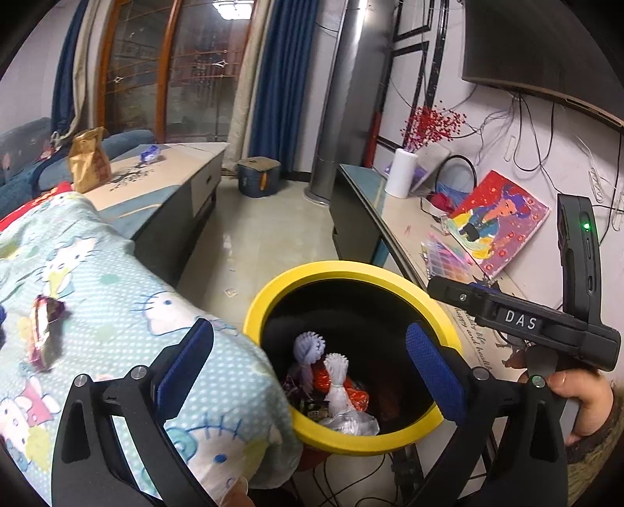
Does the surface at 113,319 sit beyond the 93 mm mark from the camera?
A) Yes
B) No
A
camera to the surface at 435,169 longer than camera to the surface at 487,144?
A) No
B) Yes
B
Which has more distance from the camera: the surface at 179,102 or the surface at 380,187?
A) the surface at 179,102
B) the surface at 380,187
A
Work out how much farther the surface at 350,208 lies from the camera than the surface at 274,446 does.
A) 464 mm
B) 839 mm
B
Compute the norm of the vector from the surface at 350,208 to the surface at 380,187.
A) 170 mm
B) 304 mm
A
